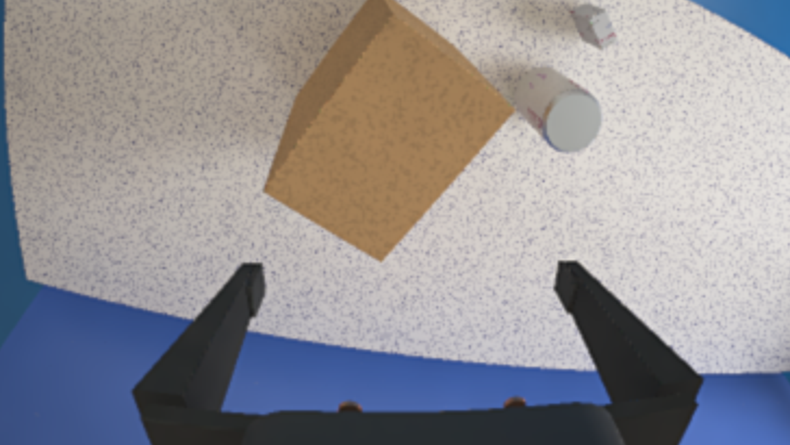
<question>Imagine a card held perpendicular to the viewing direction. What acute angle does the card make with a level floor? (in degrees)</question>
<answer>31 degrees</answer>
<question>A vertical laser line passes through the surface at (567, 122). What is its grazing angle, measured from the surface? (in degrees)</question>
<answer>90 degrees</answer>
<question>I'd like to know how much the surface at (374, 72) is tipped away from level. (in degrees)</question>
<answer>0 degrees</answer>
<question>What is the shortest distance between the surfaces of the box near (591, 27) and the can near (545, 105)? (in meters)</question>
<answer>0.050 m</answer>
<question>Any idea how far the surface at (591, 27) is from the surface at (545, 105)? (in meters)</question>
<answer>0.115 m</answer>
